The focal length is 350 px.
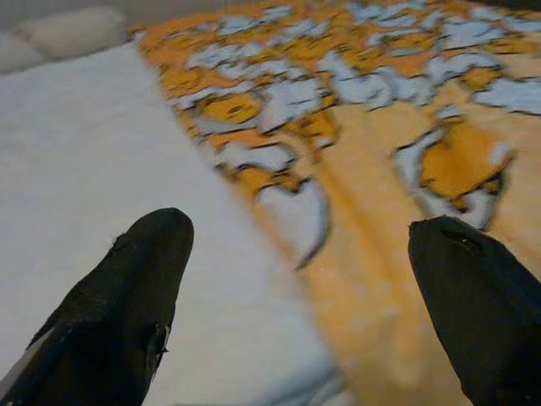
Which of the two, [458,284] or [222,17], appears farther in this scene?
[222,17]

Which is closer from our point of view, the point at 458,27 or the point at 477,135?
the point at 477,135

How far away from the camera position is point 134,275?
0.220ft

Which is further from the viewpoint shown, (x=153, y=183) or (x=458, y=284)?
(x=153, y=183)

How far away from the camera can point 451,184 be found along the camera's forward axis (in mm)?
363

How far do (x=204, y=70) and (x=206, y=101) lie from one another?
0.515 ft

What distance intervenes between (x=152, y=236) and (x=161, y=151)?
45.5 cm

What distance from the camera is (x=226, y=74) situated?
0.683 meters

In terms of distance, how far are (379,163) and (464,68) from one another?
0.333m

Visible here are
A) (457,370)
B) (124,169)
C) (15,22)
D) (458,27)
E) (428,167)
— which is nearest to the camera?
(457,370)

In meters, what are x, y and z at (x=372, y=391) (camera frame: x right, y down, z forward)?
(0.075, 0.141, 0.260)

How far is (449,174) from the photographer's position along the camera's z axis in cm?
37.5

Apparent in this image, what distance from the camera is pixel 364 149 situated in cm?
42.1

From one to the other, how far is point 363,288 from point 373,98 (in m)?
0.354

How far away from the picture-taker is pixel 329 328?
0.887ft

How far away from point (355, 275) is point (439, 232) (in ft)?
0.697

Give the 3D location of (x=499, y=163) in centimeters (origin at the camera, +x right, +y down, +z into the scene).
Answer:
(23.4, -4.3, 35.6)

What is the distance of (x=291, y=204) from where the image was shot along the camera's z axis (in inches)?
14.86

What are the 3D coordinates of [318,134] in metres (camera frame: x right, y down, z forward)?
(0.060, -0.094, 0.459)

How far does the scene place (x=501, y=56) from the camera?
60.5 centimetres

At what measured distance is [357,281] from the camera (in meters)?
0.287

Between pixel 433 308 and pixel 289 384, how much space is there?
8.17 inches

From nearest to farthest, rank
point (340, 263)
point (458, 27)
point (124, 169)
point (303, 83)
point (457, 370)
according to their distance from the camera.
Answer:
point (457, 370) → point (340, 263) → point (124, 169) → point (303, 83) → point (458, 27)
